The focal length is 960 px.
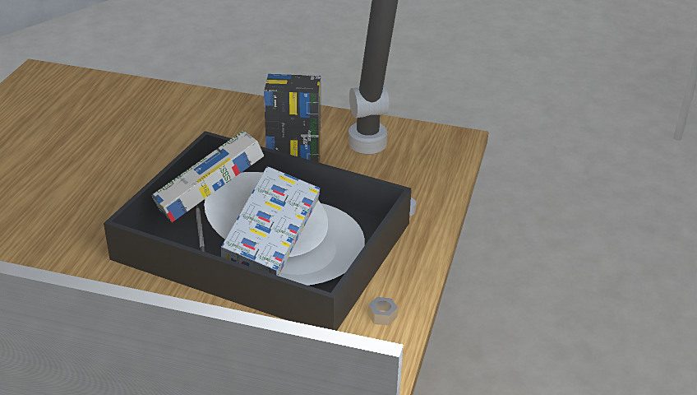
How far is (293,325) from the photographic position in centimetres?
109.8

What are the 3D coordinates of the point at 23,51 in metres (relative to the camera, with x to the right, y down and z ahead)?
(-1.194, -0.536, 3.512)

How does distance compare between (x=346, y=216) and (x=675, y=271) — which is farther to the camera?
(x=675, y=271)

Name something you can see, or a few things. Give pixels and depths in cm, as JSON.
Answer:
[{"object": "nut", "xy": [383, 306], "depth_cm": 145.3}]

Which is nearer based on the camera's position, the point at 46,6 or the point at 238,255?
the point at 238,255

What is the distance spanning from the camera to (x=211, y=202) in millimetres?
1558

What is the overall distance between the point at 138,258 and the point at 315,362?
0.511 meters

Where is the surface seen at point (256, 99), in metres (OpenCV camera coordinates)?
(-0.189, -0.199, 1.957)

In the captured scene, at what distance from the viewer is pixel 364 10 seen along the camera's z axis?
3838 mm

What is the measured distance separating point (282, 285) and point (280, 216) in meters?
0.130

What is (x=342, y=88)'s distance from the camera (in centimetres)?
333.0

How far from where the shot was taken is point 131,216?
155.4 centimetres

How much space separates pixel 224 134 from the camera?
6.069 ft

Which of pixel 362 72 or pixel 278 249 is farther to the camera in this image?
pixel 362 72

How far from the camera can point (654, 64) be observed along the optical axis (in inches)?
138.09

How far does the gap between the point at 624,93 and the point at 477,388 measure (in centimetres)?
152.4

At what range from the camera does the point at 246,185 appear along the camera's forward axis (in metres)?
1.623

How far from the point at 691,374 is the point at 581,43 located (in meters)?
1.701
